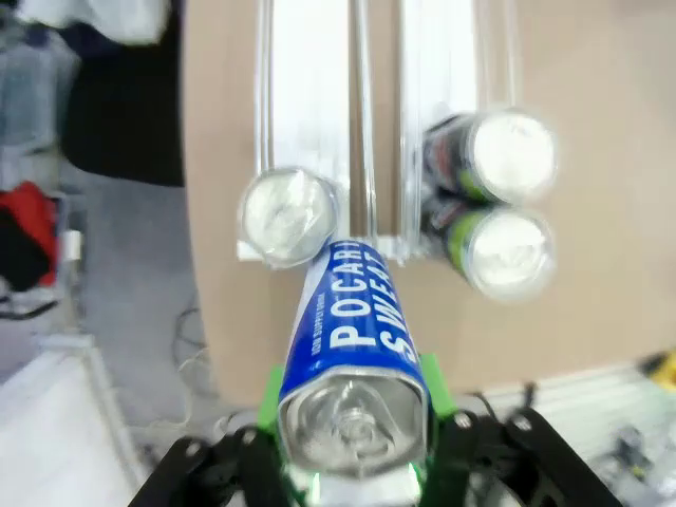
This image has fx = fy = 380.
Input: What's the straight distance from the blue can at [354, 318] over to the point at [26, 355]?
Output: The point at [26, 355] lies at a distance from the blue can at [354, 318] of about 1895 millimetres.
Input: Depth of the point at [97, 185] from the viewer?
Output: Looking through the camera, the point at [97, 185] is about 1175 millimetres away.
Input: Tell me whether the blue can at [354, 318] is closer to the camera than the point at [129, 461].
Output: yes
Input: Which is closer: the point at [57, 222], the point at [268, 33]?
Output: Of the point at [57, 222] and the point at [268, 33], the camera is closer to the point at [268, 33].
